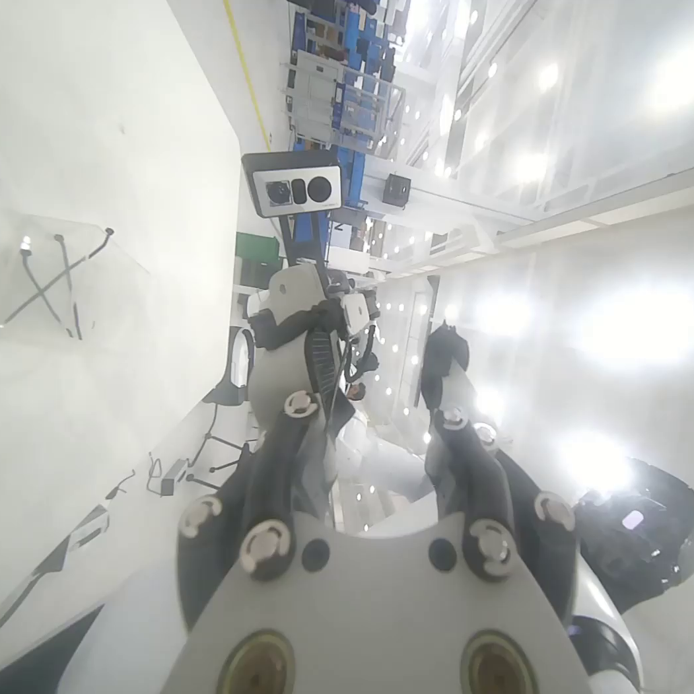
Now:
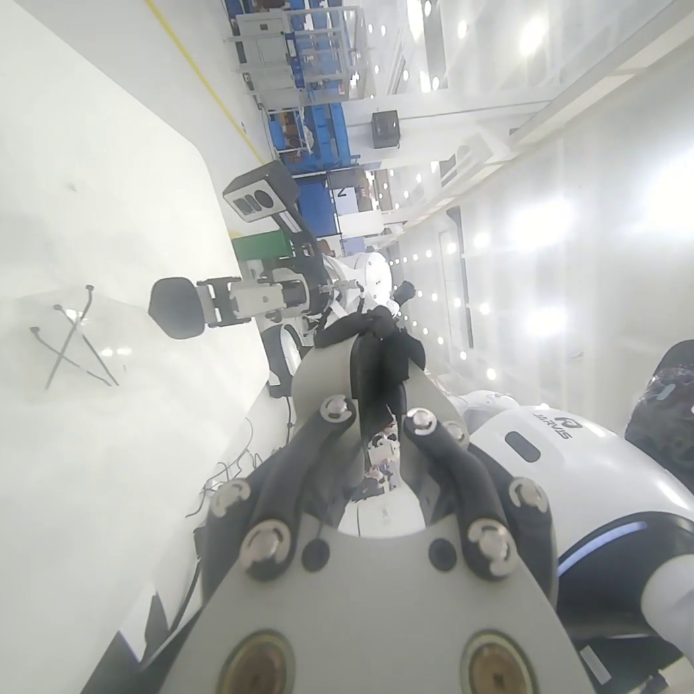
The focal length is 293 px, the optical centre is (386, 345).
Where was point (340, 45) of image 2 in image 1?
[380, 111]
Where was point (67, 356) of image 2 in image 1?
[46, 294]
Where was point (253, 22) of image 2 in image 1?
[311, 61]
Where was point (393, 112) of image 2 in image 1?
[408, 180]
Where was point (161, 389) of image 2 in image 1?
[120, 361]
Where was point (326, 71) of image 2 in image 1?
[361, 125]
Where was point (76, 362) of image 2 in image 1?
[50, 304]
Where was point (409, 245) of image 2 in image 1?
[385, 294]
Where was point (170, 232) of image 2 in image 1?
[190, 205]
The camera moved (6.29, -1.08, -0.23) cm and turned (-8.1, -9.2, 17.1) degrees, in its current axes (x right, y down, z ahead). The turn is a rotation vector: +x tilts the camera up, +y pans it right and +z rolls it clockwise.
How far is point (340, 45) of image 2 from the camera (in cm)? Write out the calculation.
Same point in image 1: (380, 111)
Lens distortion: small
Without the rotation = (380, 111) rotated by (8.1, 9.2, -17.1) degrees = (345, 45)
Disparity in x = 345 - 340 = 5 px, too small to triangulate
Depth ≈ 403.3 cm
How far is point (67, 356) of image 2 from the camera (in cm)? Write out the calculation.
Same point in image 1: (46, 294)
Lens distortion: small
Without the rotation = (46, 294) rotated by (8.1, 9.2, -17.1) degrees = (131, 345)
Disparity in x = 131 - 67 = 64 px
Pixels from centre = 131 - 386 = -255 px
Depth = (focal length · move right - pixels from centre · move ahead) / disparity = (293 · 6.29 - (-255) · (-0.23)) / 64 = (1842.97 - 58.65) / 64 = 1784.32 / 64 = 27.9 cm
